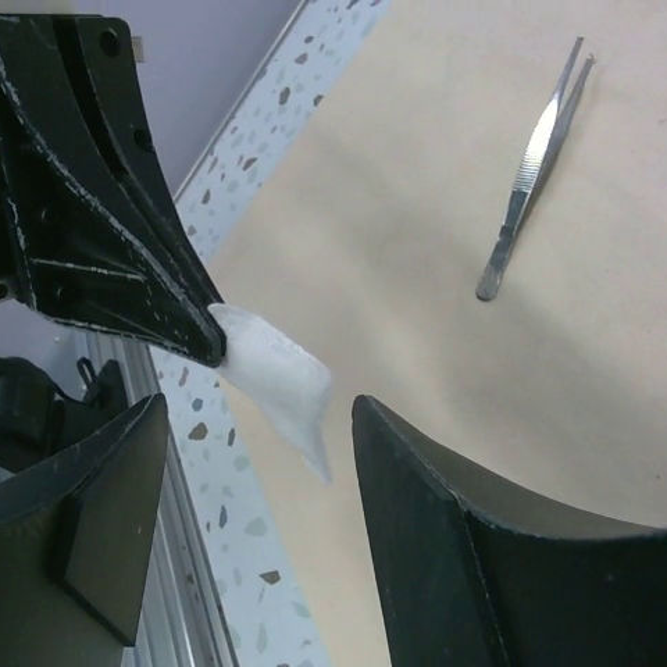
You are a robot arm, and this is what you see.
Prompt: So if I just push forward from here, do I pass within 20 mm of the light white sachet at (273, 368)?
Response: Yes

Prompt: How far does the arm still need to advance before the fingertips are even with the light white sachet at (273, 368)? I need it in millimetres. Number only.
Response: 17

